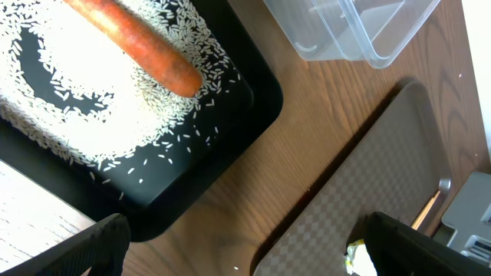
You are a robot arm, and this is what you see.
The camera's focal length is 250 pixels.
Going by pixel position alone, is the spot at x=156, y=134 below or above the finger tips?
Above.

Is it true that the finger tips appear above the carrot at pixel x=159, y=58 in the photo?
No.

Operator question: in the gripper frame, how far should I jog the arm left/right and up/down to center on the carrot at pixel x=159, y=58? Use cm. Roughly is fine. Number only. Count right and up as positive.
[-7, 4]

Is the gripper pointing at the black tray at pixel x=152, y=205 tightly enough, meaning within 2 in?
No.

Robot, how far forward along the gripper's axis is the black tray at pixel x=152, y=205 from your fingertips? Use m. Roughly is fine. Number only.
0.11

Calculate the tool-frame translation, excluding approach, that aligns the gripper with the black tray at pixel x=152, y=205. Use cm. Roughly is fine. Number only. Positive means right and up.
[-9, -9]

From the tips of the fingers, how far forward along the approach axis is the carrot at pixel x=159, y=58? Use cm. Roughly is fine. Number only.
13

